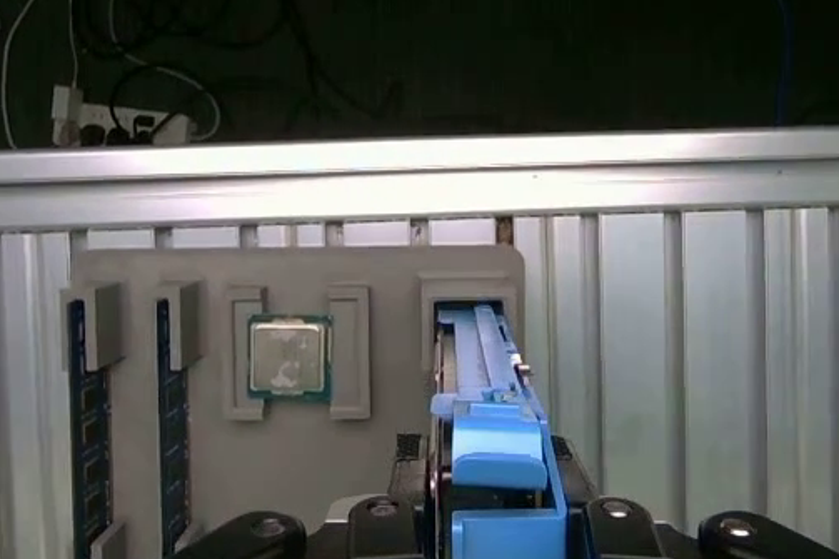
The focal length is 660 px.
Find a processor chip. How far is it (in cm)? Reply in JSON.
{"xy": [289, 346], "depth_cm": 28.9}
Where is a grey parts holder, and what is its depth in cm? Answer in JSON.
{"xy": [259, 454], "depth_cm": 30.2}
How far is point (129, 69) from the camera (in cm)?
113.4
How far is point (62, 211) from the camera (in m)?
0.306
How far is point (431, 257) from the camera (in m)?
0.303
